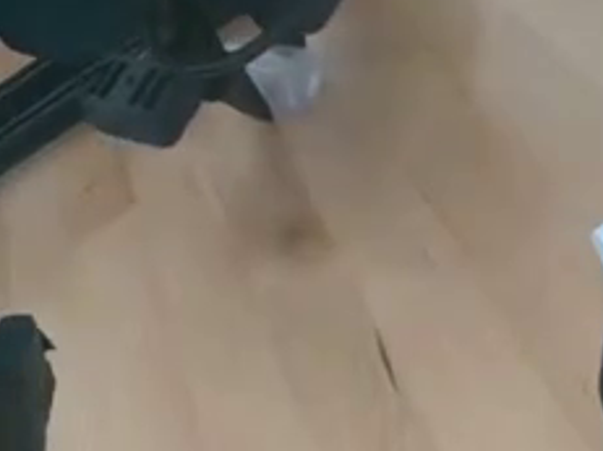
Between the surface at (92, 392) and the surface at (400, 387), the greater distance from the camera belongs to the surface at (92, 392).
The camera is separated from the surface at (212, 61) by 378 mm.
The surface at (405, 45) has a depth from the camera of 462 mm.
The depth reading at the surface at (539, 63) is 411 mm.
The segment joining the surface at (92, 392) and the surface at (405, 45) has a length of 247 mm.
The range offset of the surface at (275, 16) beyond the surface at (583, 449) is 61 mm.
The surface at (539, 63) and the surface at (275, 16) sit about 134 mm from each other.
